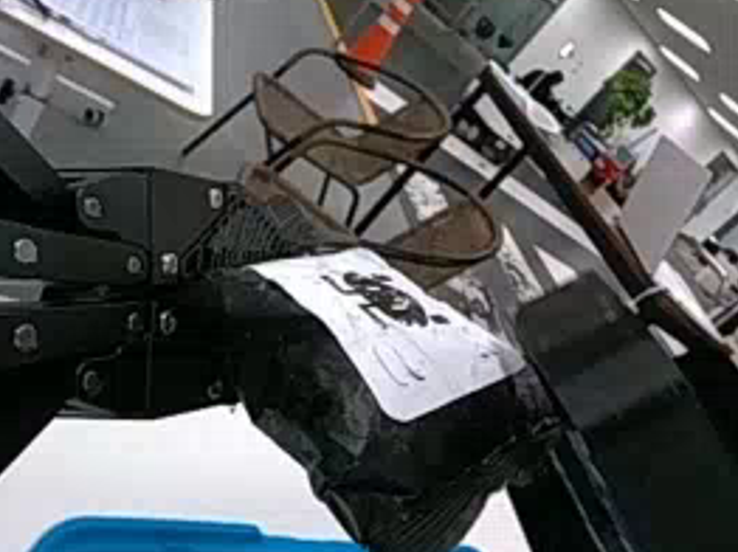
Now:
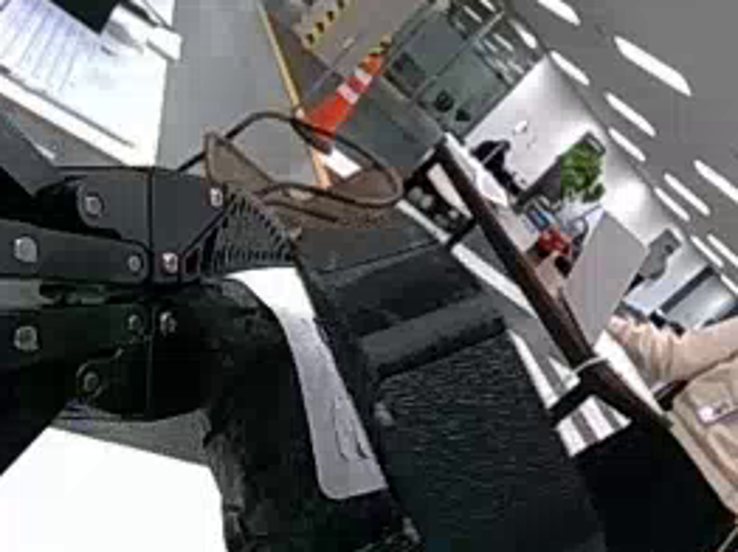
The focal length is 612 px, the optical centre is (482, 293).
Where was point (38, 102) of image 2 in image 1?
[99, 51]
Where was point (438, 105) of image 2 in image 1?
[479, 32]
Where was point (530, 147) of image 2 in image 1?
[576, 72]
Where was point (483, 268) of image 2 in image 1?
[534, 201]
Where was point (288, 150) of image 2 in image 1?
[333, 86]
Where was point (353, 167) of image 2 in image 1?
[399, 102]
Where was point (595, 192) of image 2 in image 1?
[645, 116]
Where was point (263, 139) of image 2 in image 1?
[309, 76]
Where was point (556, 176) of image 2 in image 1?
[604, 100]
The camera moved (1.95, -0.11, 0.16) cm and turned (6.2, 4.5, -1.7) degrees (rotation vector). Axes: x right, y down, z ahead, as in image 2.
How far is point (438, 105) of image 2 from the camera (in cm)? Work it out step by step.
In image 1: (479, 32)
Lens distortion: small
With the camera's turn undone = (479, 32) rotated by (-6.2, -4.5, 1.7) degrees = (438, 106)
Parallax in y = 106 − 105 = 1 px, too small to triangulate
Depth by eye ≈ 885.8 cm
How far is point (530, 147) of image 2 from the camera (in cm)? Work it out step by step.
In image 1: (576, 72)
Lens distortion: small
With the camera's turn undone = (576, 72) rotated by (-6.2, -4.5, 1.7) degrees = (530, 148)
Parallax in y = 148 − 147 = 1 px, too small to triangulate
Depth by eye ≈ 895.6 cm
